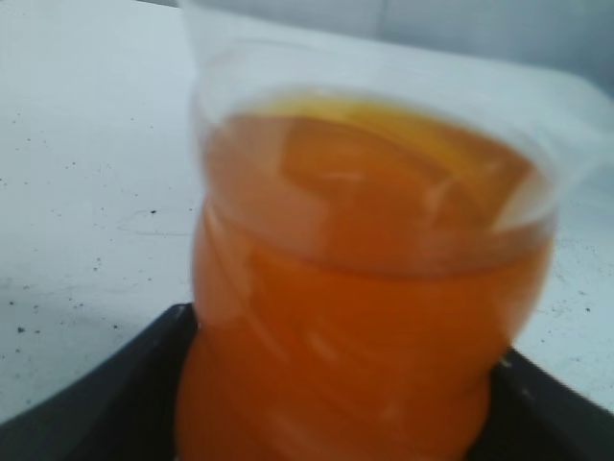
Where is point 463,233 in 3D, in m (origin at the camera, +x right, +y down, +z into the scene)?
(0.068, 0.008, 0.206)

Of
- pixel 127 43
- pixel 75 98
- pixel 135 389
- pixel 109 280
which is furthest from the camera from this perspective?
pixel 127 43

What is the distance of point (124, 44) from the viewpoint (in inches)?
14.06

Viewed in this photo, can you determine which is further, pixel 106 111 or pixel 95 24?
pixel 95 24

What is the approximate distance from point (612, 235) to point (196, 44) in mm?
304

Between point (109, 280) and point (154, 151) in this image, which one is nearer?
point (109, 280)

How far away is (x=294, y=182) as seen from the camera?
21.7 centimetres

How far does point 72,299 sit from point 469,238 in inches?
6.08

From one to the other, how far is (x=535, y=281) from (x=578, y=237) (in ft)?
0.17

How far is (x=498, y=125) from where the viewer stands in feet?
1.03

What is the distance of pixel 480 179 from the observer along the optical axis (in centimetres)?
25.1

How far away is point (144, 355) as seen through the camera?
0.09 meters

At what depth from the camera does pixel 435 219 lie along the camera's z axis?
0.21 metres

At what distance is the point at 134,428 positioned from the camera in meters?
0.08

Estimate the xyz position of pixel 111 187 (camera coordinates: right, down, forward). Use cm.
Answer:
(-8.1, -1.1, 19.7)

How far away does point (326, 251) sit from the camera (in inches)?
7.05

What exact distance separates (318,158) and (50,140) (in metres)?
0.13

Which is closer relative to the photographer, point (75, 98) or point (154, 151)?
point (154, 151)

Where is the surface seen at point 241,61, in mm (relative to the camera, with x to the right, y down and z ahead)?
(-48, -110, 342)

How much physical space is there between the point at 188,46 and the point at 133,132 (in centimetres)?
15.9

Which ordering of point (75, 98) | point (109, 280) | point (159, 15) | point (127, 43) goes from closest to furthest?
point (109, 280) → point (75, 98) → point (127, 43) → point (159, 15)

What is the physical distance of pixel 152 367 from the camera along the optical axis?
0.09m

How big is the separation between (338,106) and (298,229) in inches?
5.37
